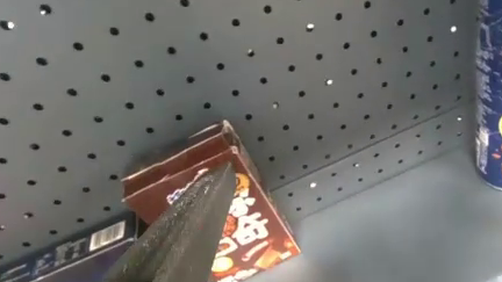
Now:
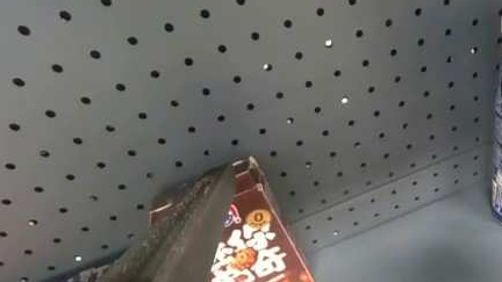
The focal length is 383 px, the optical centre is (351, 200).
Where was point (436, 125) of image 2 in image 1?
[416, 84]
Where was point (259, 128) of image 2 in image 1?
[232, 89]
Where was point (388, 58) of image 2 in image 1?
[362, 11]
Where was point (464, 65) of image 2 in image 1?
[442, 18]
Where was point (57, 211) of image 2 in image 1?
[25, 184]
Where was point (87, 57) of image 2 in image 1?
[37, 11]
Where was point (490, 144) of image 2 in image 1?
[473, 101]
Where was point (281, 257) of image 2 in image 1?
[263, 223]
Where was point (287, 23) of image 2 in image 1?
out of view
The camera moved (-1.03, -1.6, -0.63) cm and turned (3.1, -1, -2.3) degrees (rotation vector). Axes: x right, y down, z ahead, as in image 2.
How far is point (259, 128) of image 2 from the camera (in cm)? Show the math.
Same point in image 1: (232, 89)
Lens distortion: small
Without the rotation = (232, 89) rotated by (-3.1, 1, 2.3) degrees = (245, 107)
Disparity in y = 107 - 128 = -21 px
Pixels from centre = 107 - 200 = -93 px
Depth = (focal length * move down - pixels from centre * move ahead) / disparity = (383 * (-1.6) - (-93) * (-0.63)) / (-21) = (-612.8 - 58.59) / (-21) = -671.39 / (-21) = 32.0 cm
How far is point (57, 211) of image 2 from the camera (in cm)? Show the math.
Same point in image 1: (25, 184)
Lens distortion: too large to triangulate
Depth by eye: about 30.1 cm
